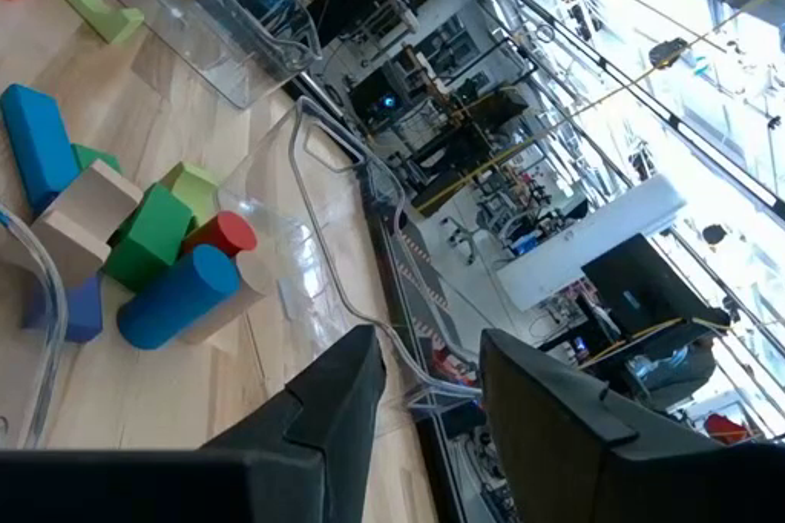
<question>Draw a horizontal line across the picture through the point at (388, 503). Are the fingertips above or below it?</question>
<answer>above</answer>
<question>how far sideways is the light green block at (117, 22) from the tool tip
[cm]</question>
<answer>left 23.2 centimetres</answer>
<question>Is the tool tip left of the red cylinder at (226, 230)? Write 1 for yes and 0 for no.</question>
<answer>0</answer>
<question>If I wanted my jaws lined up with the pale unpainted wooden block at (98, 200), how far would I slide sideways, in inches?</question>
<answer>left 6.1 inches</answer>
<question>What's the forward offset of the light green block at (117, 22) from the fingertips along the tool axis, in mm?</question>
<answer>347 millimetres</answer>
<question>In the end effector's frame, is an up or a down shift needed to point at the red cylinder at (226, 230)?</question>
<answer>down</answer>
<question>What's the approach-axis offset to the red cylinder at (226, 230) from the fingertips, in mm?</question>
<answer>177 millimetres</answer>
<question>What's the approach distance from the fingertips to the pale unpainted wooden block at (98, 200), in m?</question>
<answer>0.146 metres</answer>
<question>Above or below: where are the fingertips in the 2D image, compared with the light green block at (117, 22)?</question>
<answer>below</answer>
